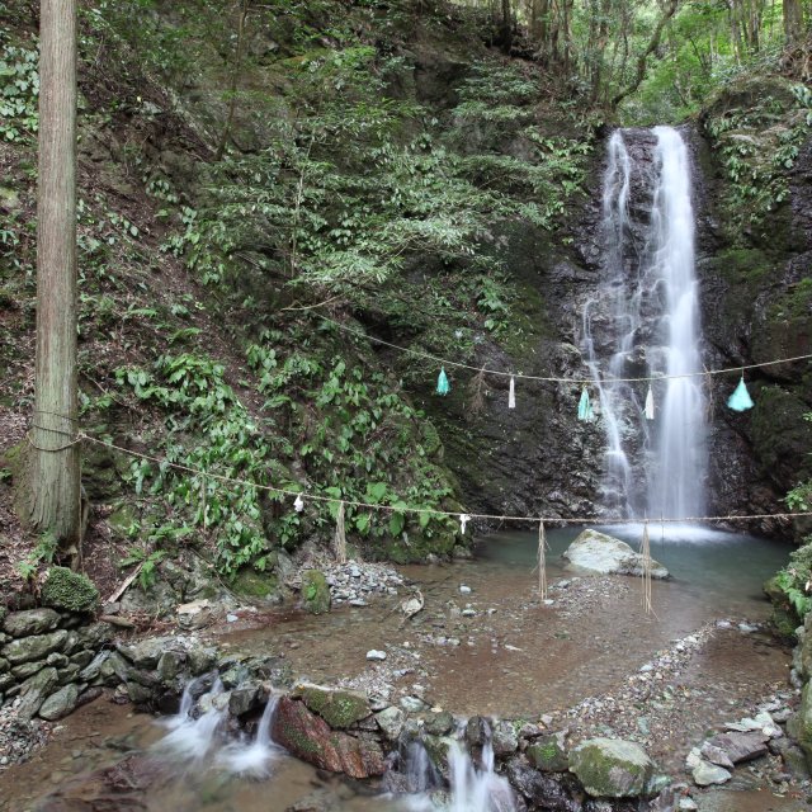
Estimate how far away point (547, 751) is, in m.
4.262
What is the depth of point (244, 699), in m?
5.090
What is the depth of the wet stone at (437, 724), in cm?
460.9
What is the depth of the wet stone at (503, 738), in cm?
443.8
